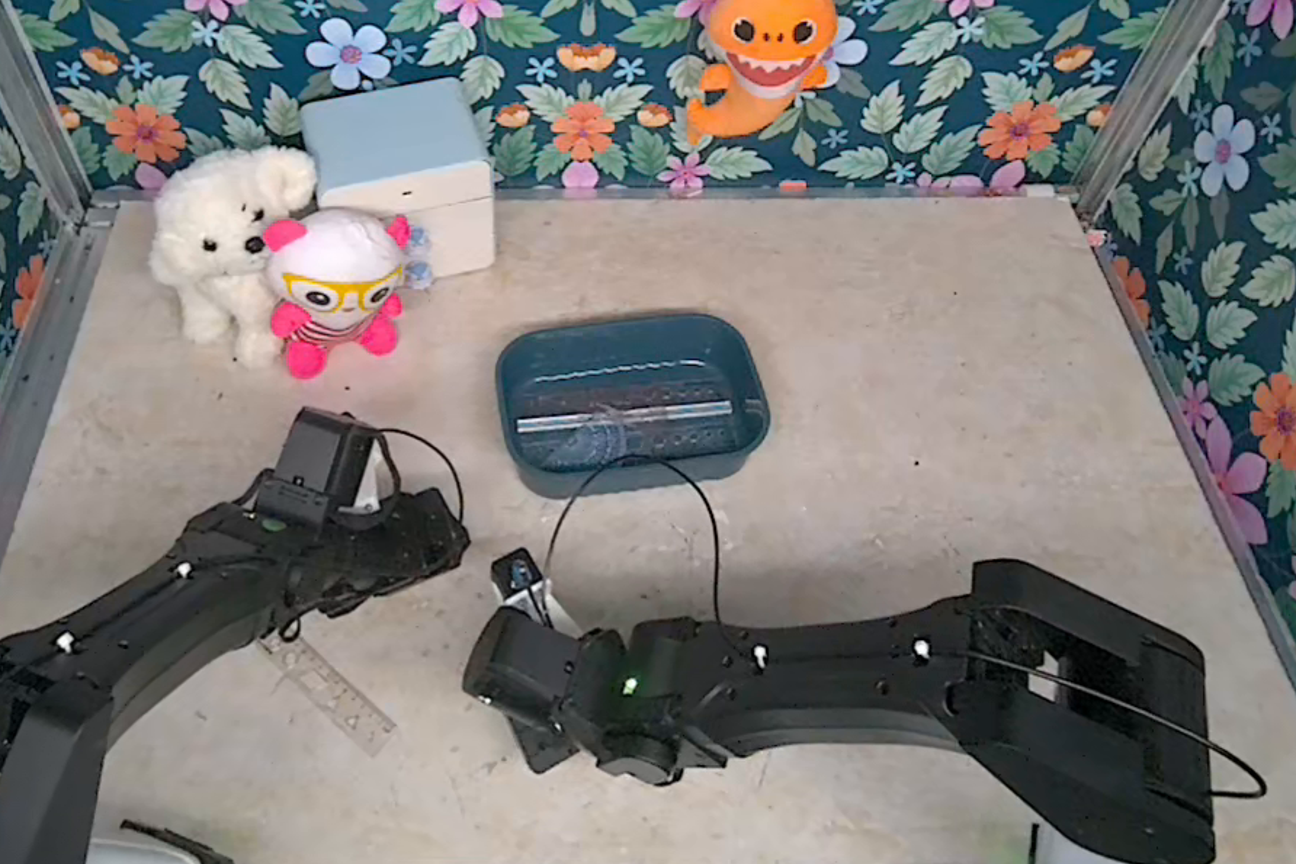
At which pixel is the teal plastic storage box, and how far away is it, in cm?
(596, 404), 104.1 cm
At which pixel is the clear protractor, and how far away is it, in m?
(609, 446), 1.007 m
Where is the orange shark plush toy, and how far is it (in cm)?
(772, 25), 98.3 cm
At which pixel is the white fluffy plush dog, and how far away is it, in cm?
(215, 214), 95.0 cm
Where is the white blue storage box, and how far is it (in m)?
(416, 154), 1.045 m
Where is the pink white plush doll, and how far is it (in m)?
(342, 270), 0.957 m
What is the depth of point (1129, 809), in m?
0.445
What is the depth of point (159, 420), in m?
1.047
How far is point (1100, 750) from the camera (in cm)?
45.6
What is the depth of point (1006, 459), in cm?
101.1
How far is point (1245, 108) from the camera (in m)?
1.010
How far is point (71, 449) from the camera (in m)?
1.024
